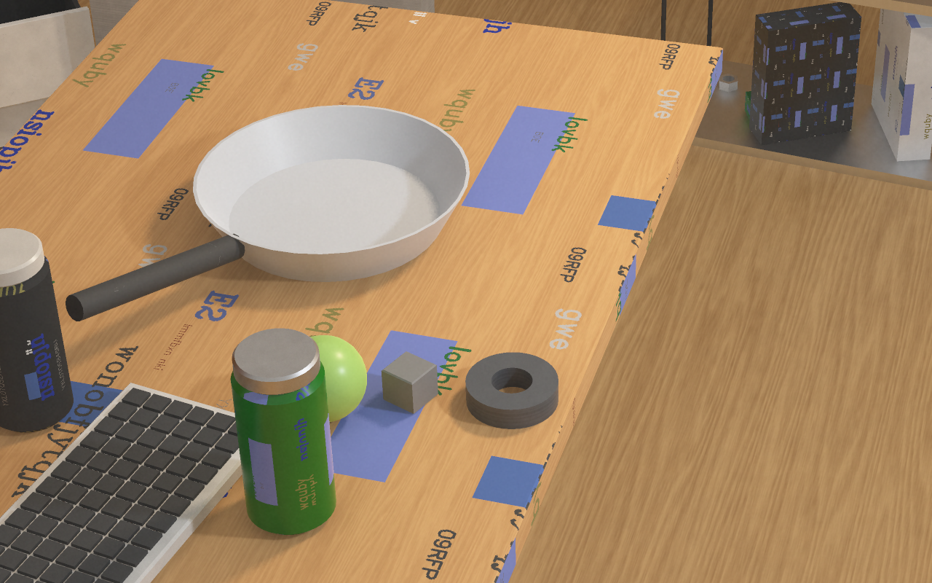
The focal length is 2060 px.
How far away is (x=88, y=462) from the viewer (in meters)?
1.527

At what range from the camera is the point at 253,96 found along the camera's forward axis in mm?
1987

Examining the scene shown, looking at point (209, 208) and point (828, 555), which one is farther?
point (828, 555)

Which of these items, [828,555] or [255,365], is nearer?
[255,365]

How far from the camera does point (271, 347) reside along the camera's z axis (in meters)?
1.418

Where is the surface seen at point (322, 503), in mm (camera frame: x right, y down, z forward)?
(-103, 151, 1466)

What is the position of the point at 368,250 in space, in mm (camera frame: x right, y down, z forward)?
(-81, -34, 1691)

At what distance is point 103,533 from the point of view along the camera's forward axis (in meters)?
1.460

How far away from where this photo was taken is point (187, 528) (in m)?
1.470

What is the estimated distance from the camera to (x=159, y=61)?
204.9 centimetres

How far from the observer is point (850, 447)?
2868 mm

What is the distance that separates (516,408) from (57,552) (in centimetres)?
35.7

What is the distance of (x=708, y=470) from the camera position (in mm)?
2837

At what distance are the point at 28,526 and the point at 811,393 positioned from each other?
170.2 centimetres

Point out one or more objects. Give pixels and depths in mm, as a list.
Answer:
- pan [311,200]: 1826 mm
- block [409,382]: 1567 mm

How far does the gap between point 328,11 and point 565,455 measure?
952mm

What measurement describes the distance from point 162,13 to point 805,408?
48.25 inches

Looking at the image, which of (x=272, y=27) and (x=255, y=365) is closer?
(x=255, y=365)
